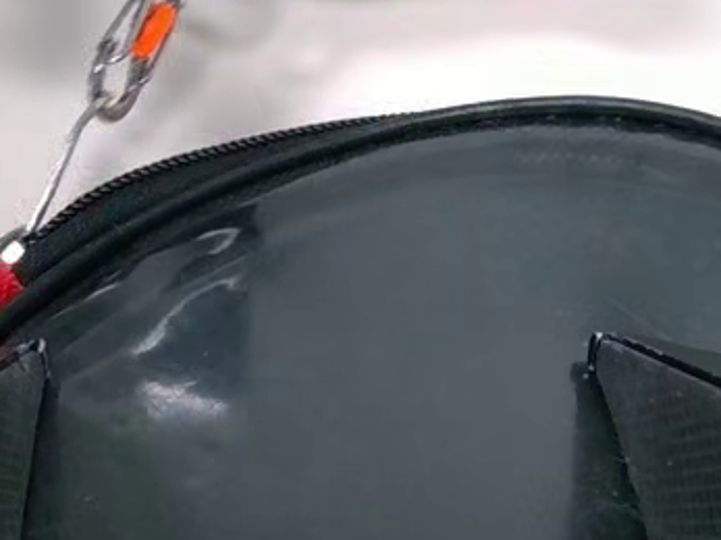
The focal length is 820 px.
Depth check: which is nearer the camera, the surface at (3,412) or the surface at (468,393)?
the surface at (3,412)
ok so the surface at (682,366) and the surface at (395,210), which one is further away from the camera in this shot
the surface at (395,210)
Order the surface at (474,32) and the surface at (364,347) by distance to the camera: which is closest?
the surface at (364,347)
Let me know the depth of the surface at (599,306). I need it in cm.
11.5 cm
